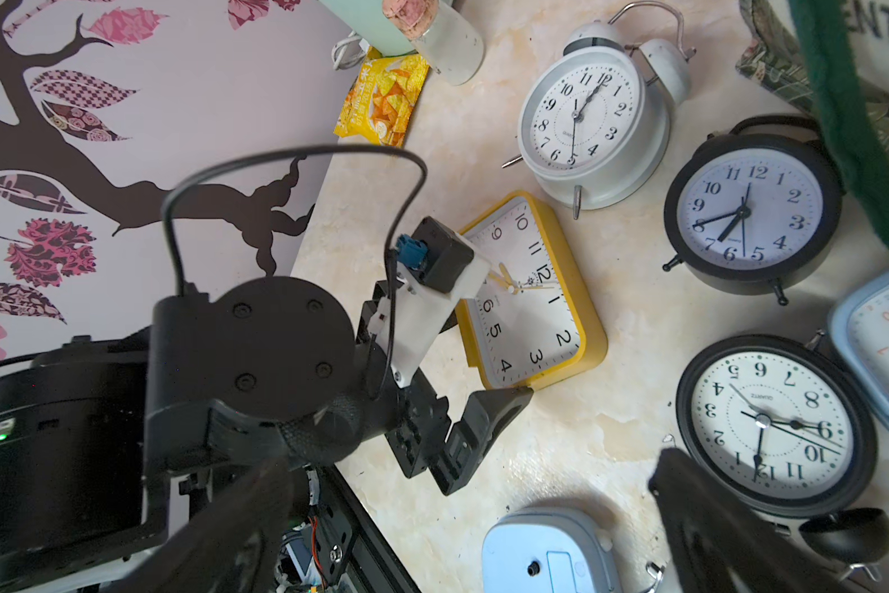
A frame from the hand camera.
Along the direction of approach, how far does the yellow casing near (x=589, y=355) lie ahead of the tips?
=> about 15.7 cm
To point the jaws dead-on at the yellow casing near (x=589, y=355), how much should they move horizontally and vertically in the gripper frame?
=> right by 8.4 cm, down by 9.5 cm
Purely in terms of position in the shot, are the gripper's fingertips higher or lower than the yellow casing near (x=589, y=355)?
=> lower
